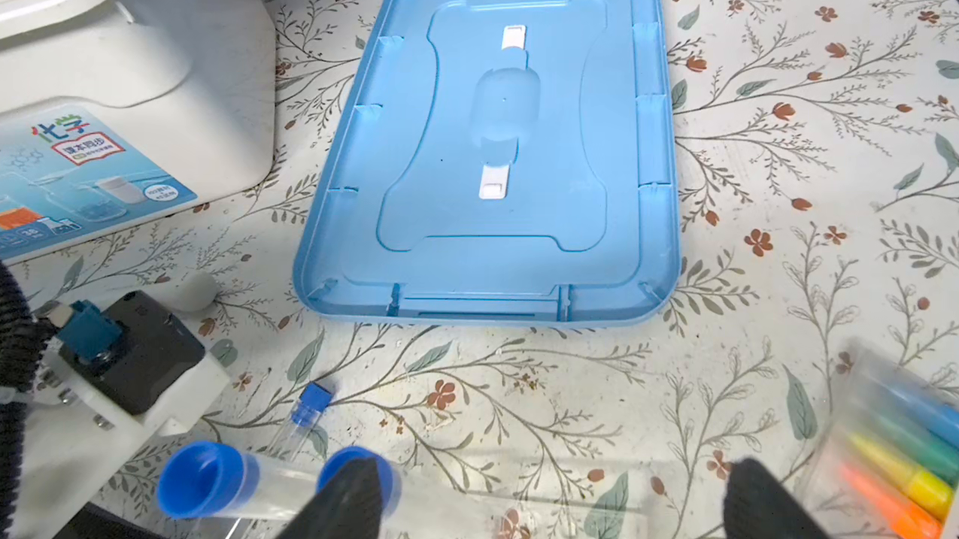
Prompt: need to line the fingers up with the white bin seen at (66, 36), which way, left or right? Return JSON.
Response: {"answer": "left"}

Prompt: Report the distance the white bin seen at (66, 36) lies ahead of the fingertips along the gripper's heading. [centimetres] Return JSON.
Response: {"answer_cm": 19.2}

